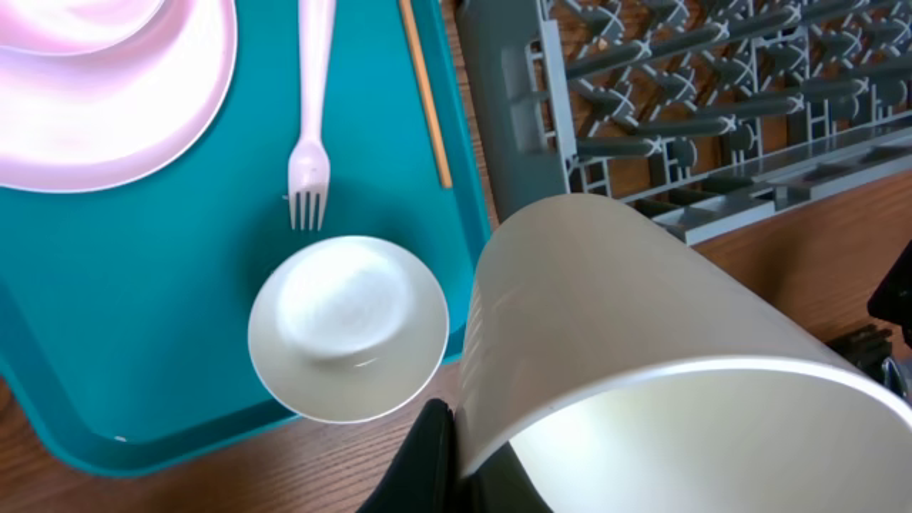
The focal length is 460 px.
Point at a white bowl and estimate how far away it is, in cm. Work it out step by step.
Position in the image: (349, 319)
Opposite edges: (250, 329), (448, 329)
Size in pixels = 448 - 250 = 198 px
Real size ≈ 11.7 cm
Depth = focal length · real size / size in pixels = 460 · 11.7 / 198 = 27.2 cm
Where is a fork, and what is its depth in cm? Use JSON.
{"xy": [308, 163], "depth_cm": 28.8}
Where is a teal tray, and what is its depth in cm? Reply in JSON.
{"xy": [137, 262], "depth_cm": 27.8}
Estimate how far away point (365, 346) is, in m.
0.31
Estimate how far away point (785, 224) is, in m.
0.41
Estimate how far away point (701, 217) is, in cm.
28.5
